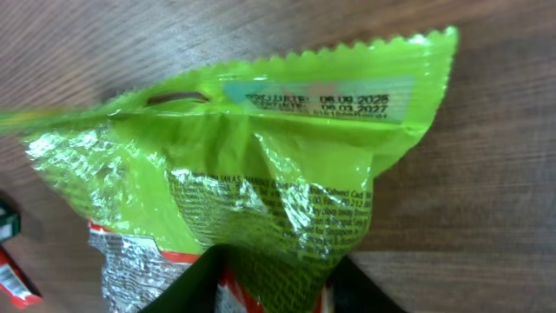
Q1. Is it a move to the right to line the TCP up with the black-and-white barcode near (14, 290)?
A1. No

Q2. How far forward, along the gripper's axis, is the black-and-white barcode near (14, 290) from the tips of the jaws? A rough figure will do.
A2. 9 cm

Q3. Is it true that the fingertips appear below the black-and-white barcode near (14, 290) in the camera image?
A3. No

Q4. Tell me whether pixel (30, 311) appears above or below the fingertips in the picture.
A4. Below

